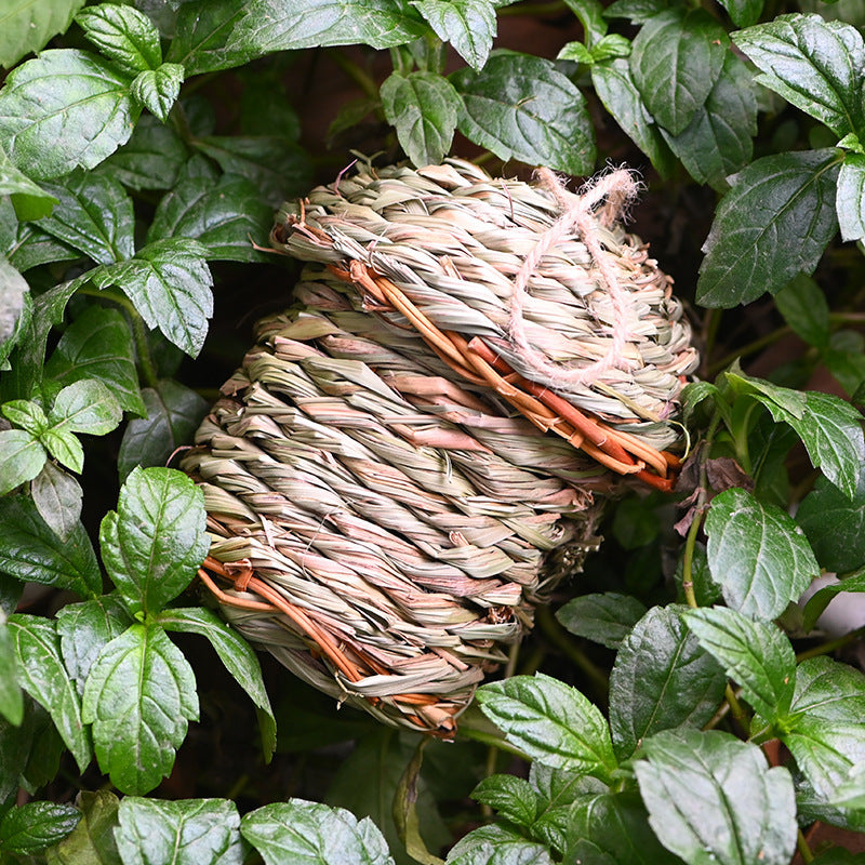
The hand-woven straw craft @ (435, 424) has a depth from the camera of 35.2 centimetres.
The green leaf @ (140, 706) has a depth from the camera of 33.3 centimetres.
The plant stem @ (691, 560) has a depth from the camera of 38.1 centimetres.
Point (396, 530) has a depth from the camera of 35.2 centimetres.
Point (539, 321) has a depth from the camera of 34.8 centimetres.
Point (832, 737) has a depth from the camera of 33.2 centimetres.
